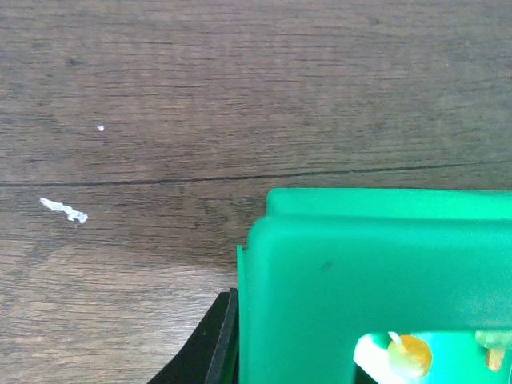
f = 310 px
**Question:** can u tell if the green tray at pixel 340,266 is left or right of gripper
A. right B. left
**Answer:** A

